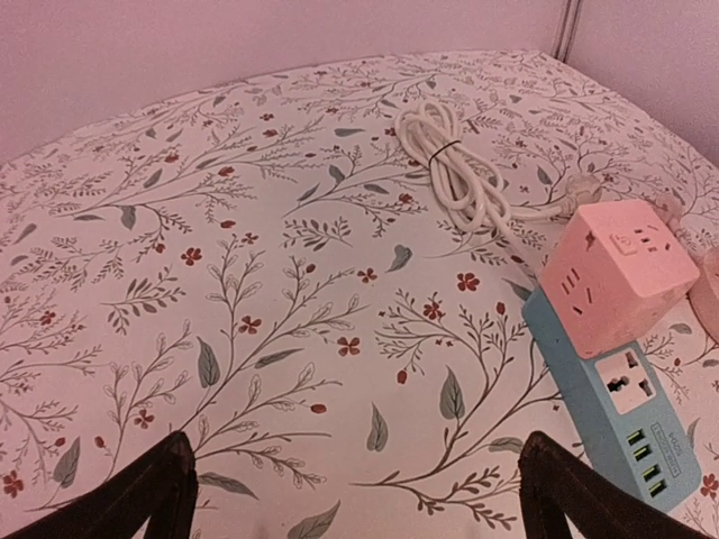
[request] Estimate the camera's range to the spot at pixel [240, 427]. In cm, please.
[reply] 18.5 cm
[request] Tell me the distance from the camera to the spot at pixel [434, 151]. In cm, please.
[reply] 33.5 cm
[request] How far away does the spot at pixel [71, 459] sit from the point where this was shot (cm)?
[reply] 16.0 cm
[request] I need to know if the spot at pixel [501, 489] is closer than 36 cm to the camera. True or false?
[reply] true
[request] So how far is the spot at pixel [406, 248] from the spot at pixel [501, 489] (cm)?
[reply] 17.1 cm
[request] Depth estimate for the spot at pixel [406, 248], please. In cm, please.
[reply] 27.2 cm
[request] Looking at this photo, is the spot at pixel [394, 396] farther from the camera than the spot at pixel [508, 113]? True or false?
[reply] false
